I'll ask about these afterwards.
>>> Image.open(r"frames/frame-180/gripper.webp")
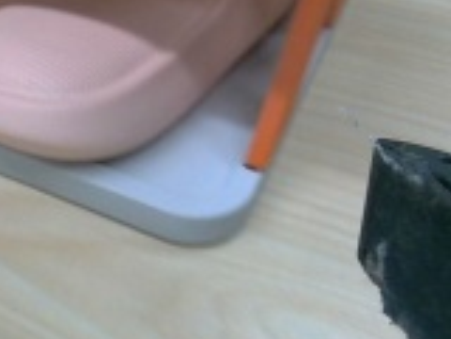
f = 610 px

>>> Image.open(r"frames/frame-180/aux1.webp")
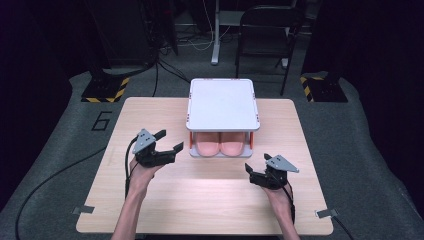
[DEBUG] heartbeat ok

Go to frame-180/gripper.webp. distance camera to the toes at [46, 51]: 19 cm
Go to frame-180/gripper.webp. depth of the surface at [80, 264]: 19 cm
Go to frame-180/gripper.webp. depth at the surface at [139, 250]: 20 cm
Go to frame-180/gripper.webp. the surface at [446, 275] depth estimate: 8 cm
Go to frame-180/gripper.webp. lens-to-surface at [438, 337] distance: 9 cm
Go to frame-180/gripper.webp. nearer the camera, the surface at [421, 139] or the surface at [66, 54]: the surface at [66, 54]
